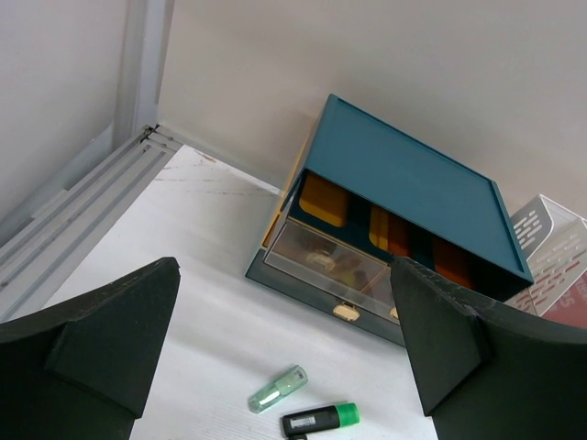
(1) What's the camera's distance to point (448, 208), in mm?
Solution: ~487 mm
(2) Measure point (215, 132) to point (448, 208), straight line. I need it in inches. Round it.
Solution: ~19 in
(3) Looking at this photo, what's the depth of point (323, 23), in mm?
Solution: ~561 mm
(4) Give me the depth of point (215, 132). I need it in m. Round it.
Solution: ~0.73 m
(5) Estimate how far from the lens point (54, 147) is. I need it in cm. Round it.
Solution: ~59 cm
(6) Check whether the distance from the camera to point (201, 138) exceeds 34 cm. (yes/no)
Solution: yes
